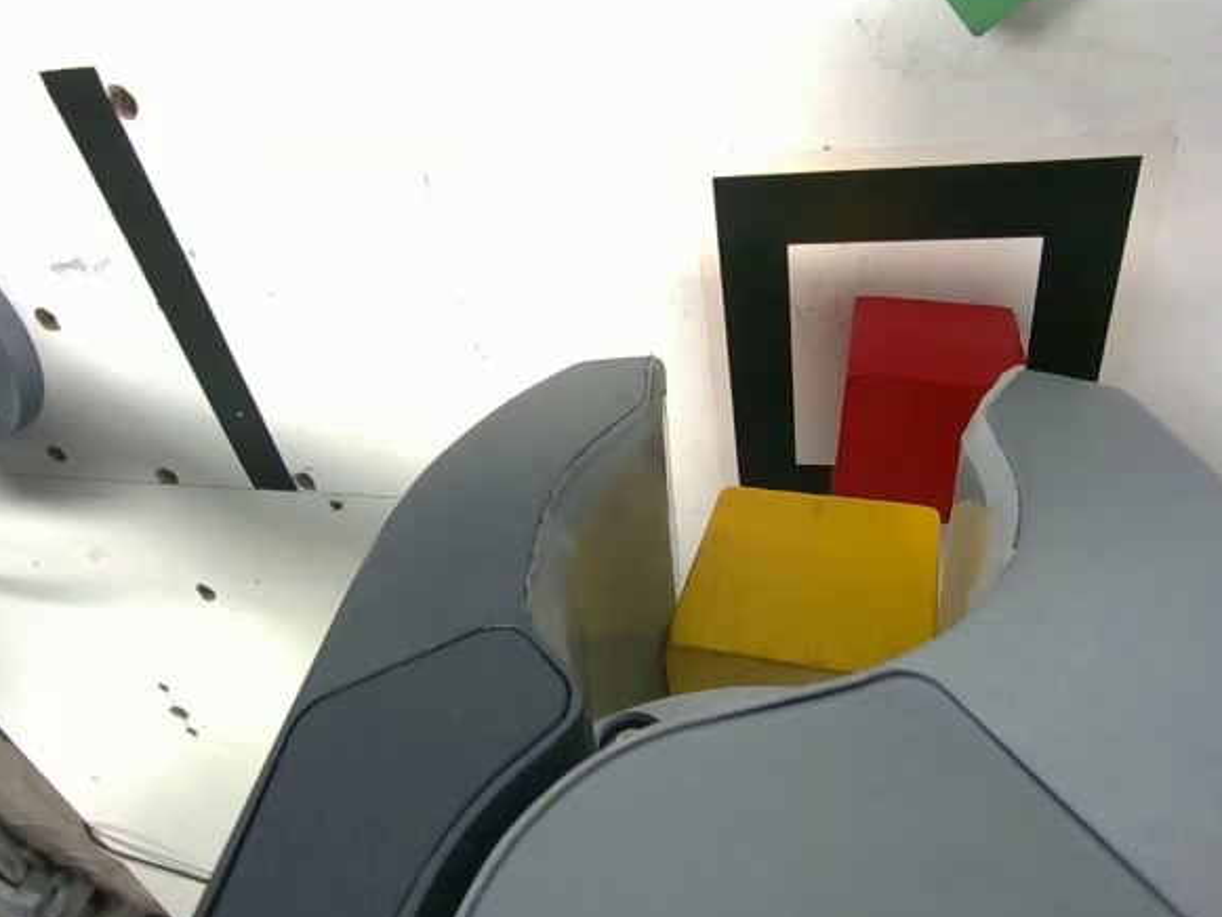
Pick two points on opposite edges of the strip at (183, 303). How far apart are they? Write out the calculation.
Real size: about 14.8 cm
Endpoints: (66, 70), (276, 489)
Apparent size = sqrt((276 - 66)^2 + (489 - 70)^2) = 469 px
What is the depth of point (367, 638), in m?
0.076
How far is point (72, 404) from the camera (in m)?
0.311
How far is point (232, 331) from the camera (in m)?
0.271
